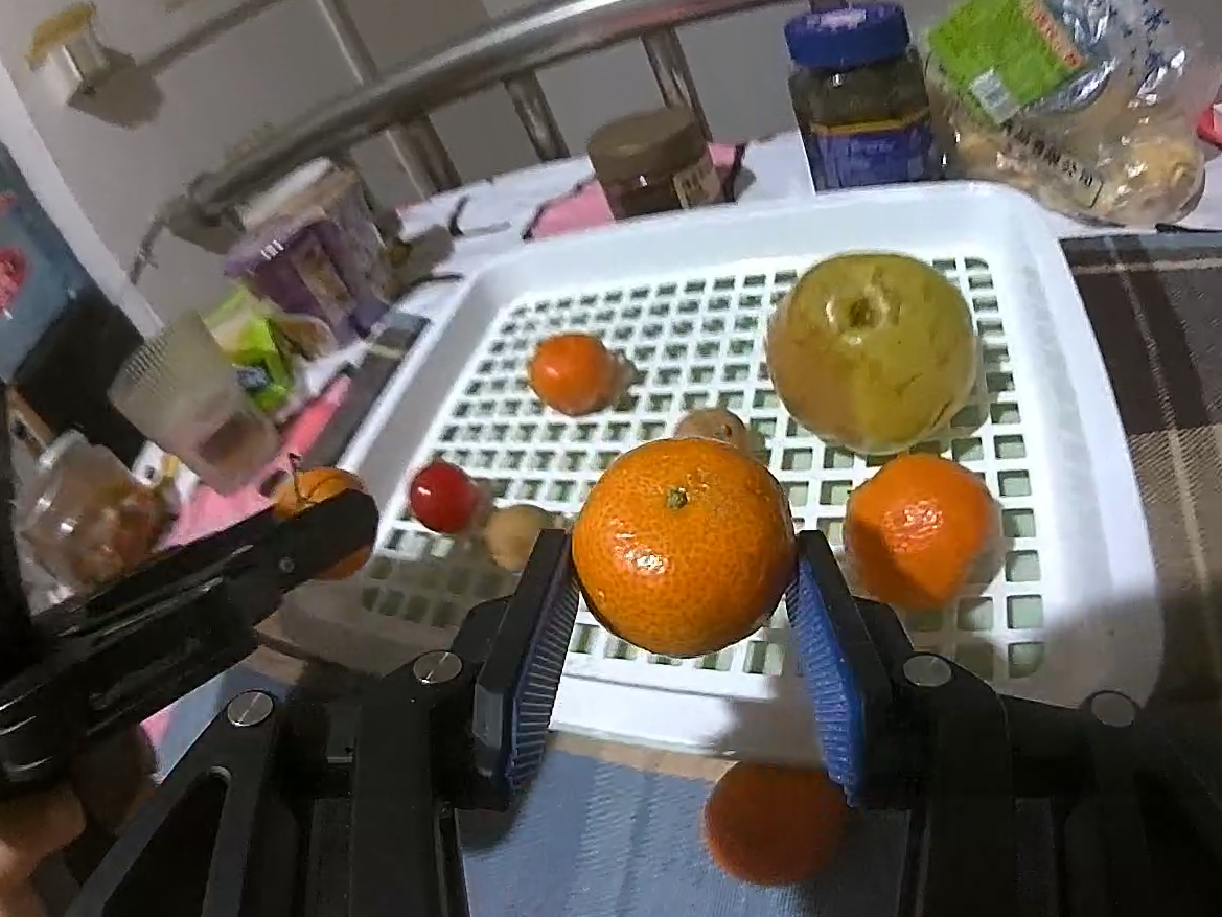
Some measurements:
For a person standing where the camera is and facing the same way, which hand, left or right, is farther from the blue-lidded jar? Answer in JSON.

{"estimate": "left"}

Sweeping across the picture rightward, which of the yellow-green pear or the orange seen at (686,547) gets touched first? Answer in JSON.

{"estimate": "the orange"}

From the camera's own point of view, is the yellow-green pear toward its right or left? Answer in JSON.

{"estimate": "right"}

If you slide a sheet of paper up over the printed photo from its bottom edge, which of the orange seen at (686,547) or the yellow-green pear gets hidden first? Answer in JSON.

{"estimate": "the orange"}

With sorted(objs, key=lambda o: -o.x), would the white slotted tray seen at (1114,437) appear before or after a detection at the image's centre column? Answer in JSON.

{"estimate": "before"}

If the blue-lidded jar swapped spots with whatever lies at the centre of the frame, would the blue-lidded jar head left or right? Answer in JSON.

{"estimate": "left"}

